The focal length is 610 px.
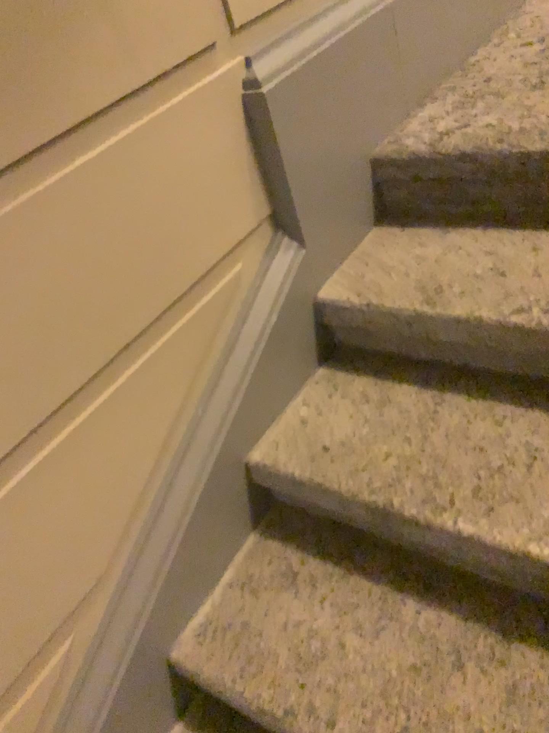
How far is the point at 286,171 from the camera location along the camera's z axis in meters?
1.14

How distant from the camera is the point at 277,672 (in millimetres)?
1005

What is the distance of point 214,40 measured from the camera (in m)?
1.02

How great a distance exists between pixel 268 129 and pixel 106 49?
34 centimetres

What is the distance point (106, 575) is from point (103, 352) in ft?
1.25

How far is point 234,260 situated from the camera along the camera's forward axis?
45.4 inches

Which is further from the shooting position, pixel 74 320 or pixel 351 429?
pixel 351 429

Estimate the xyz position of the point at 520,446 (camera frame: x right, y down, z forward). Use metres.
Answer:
(0.41, 0.15, 1.03)

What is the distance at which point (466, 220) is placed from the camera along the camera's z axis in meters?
1.34

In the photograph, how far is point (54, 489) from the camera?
90 centimetres

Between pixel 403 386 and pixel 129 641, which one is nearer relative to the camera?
pixel 129 641

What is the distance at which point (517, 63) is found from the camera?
5.15 ft

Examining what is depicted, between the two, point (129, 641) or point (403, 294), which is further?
point (403, 294)

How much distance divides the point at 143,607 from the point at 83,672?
13 centimetres

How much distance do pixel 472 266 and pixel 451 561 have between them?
0.55 meters

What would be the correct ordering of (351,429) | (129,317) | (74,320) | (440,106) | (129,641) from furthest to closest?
(440,106) → (351,429) → (129,641) → (129,317) → (74,320)

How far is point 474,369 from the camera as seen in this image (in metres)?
1.19

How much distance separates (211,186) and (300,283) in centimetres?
28

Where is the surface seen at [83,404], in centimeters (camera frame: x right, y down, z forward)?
(-29, 7, 93)

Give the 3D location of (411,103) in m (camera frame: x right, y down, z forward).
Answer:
(0.34, -0.63, 1.50)

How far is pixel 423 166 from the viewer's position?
4.32 feet

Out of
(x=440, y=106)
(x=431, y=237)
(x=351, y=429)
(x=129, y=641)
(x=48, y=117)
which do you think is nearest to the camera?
(x=48, y=117)

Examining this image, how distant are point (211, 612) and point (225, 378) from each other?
1.41 ft
